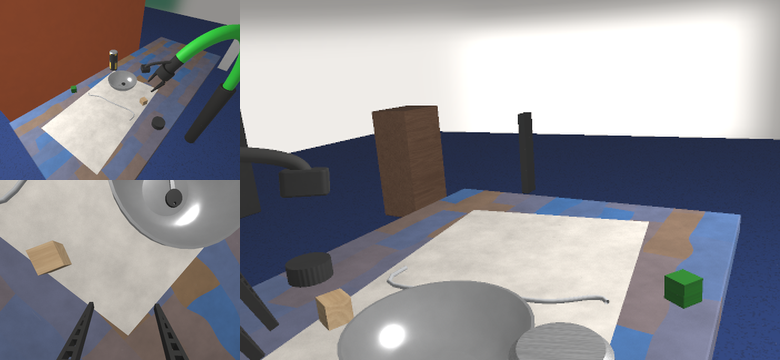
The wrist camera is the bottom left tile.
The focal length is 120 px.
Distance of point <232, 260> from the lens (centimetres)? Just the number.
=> 18.7
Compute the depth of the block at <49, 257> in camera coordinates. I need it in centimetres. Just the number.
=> 12.5
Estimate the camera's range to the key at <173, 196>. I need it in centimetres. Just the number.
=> 15.8
